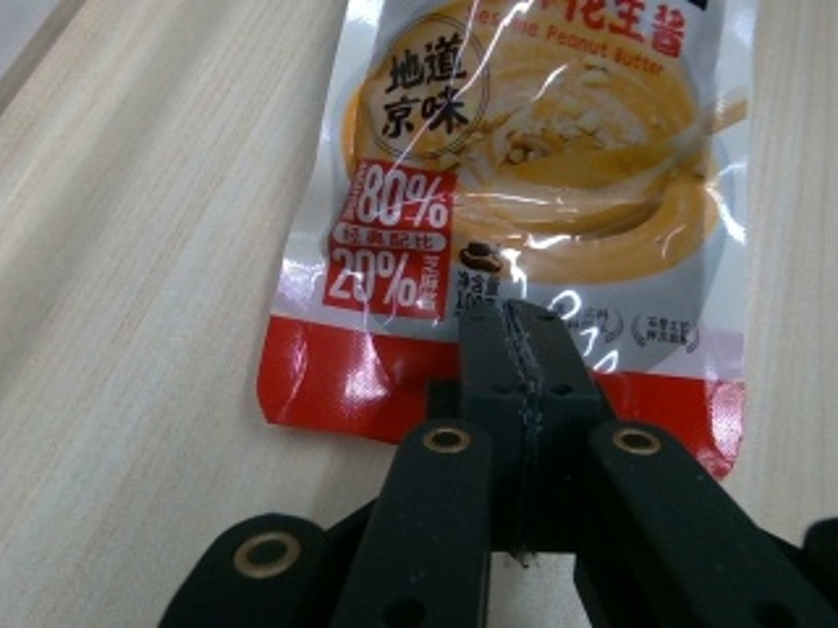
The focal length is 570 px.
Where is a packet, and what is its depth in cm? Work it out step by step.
Pixel: (535, 147)
Opposite edges: (294, 223), (744, 238)
Size in the image = √((744 − 294)² + (238 − 223)²) = 450 px
Real size ≈ 9.3 cm
Distance from the camera = focal length × real size ÷ size in the image = 570 × 9.3 ÷ 450 = 11.8 cm
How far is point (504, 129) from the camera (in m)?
0.112
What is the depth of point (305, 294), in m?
0.107
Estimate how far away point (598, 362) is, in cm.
9.6
